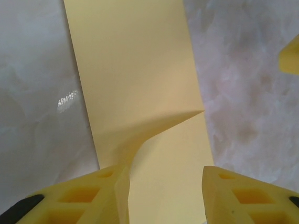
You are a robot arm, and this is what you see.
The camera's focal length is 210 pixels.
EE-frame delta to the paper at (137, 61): 0.021 m left, then 0.032 m up, then 0.074 m forward
